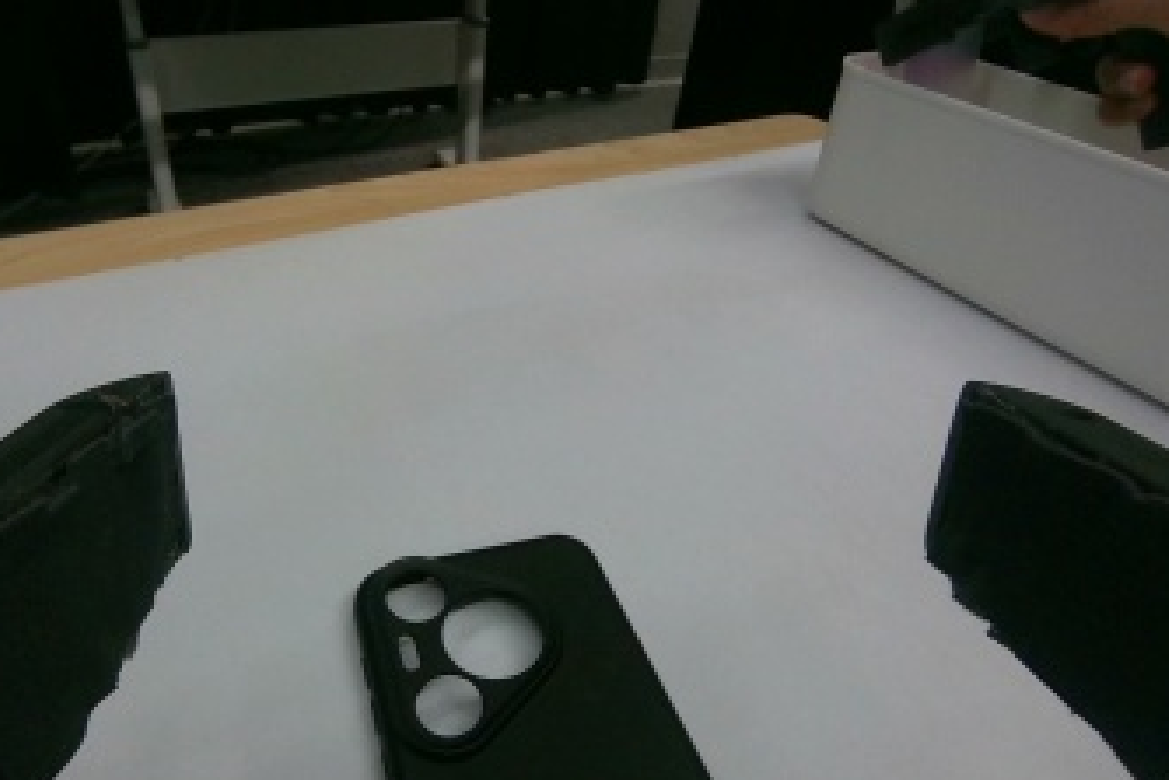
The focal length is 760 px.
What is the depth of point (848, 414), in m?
0.323
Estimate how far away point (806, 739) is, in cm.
20.5
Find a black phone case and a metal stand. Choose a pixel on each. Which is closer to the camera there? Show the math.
Black phone case: at (575, 736), depth ≈ 18.9 cm
Metal stand: at (257, 68), depth ≈ 160.2 cm
Compare the depths: 18.9 < 160.2
Closer to the camera: black phone case
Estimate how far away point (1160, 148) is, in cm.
36.5
